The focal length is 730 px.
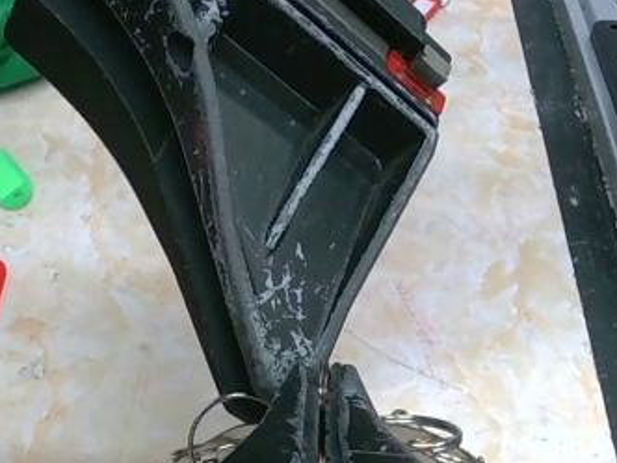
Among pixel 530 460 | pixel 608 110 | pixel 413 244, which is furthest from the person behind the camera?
pixel 608 110

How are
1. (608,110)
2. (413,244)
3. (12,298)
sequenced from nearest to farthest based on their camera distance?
(12,298) → (413,244) → (608,110)

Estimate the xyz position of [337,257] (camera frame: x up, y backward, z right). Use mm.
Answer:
(-6, -165, 7)

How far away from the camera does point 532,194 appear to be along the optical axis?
42.3 cm

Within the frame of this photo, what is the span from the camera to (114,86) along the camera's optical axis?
0.174m

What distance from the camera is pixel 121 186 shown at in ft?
1.390

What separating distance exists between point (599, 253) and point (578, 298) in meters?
0.056

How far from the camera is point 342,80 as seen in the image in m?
0.173

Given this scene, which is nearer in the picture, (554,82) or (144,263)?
(144,263)

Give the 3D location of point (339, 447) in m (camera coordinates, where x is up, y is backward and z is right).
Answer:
(-0.030, -0.098, 0.004)

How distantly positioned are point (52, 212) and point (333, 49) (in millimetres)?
284

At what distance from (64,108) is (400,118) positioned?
350 millimetres

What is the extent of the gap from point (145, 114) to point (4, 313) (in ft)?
0.748

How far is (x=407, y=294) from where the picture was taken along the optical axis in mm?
371

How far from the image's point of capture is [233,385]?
15.5 centimetres

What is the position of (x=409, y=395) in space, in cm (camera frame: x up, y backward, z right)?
(-7.5, -32.9, 4.7)

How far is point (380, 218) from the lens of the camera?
0.170 metres

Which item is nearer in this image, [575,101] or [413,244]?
[413,244]

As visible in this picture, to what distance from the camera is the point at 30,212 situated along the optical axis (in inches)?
16.11

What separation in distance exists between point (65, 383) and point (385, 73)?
0.755 ft

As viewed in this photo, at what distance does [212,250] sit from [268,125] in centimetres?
3.4

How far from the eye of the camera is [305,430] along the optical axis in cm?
10.6

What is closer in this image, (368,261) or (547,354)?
(368,261)
